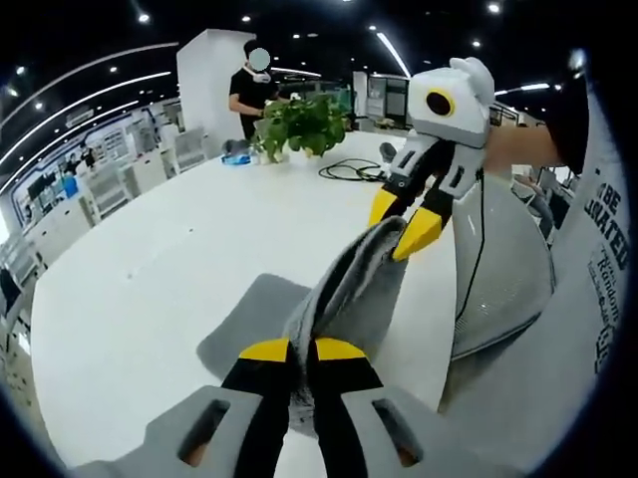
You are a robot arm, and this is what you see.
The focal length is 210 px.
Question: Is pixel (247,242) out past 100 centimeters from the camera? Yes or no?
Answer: No.

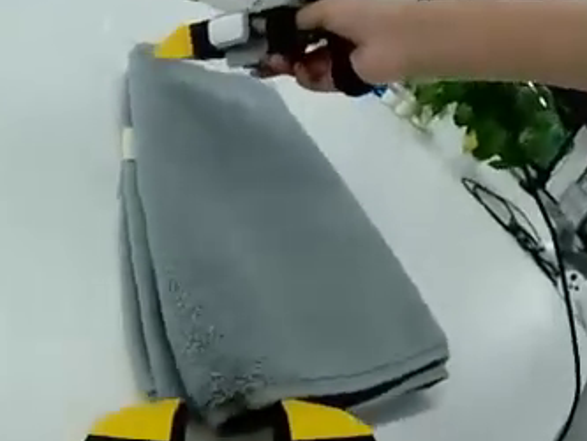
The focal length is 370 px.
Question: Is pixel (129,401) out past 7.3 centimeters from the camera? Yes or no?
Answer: Yes.

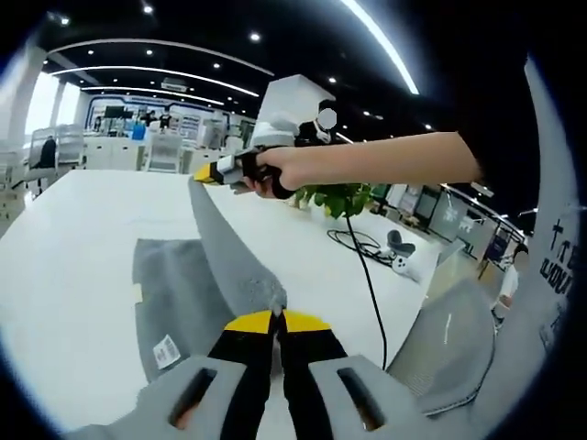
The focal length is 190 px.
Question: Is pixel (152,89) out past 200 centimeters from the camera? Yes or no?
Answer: Yes.

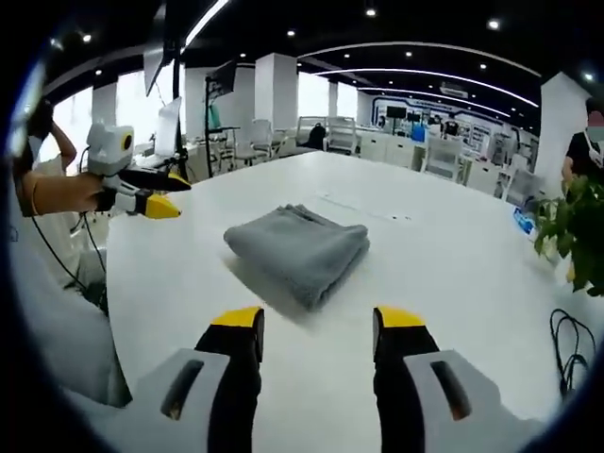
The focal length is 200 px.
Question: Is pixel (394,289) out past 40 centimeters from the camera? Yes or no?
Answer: No.

